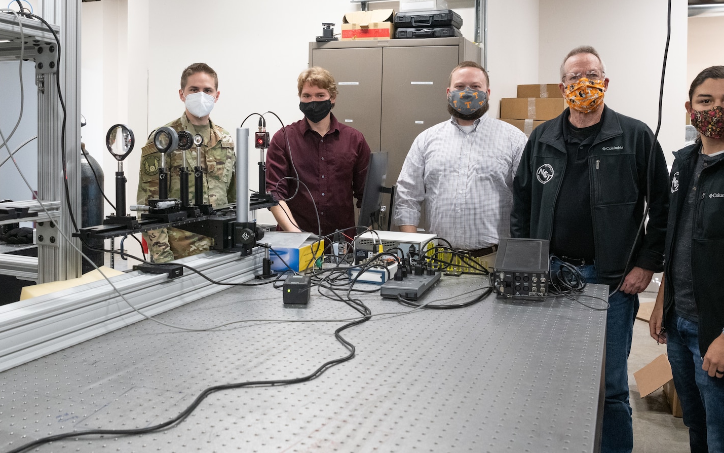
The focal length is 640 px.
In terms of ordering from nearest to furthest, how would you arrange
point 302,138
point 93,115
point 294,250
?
point 294,250
point 302,138
point 93,115

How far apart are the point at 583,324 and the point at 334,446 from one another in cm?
87

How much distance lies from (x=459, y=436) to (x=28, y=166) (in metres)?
5.60

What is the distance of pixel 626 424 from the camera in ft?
7.08

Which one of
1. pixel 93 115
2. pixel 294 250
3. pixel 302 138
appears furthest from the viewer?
pixel 93 115

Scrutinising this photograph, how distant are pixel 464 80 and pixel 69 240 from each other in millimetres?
1684

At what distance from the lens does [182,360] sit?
123cm

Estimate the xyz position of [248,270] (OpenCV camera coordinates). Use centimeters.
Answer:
(-35, 13, 195)

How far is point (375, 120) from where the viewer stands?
3.93 m

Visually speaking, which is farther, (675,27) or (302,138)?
(675,27)

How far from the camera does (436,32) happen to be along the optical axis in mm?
3721

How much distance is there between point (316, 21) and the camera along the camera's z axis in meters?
4.57

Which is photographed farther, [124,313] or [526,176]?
[526,176]

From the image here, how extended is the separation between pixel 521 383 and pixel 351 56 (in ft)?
9.94

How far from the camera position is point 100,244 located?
59.5 inches

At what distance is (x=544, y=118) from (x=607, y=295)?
106 inches

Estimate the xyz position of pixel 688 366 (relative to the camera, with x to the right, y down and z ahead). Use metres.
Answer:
(0.97, 0.42, 1.99)

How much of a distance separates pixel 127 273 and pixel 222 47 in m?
3.62

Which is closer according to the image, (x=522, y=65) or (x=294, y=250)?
(x=294, y=250)

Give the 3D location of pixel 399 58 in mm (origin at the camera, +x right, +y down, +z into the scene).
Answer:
(224, -1004, 3779)

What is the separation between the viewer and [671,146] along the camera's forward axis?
570 cm

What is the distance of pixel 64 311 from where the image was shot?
1288 millimetres

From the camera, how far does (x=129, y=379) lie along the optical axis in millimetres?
1122
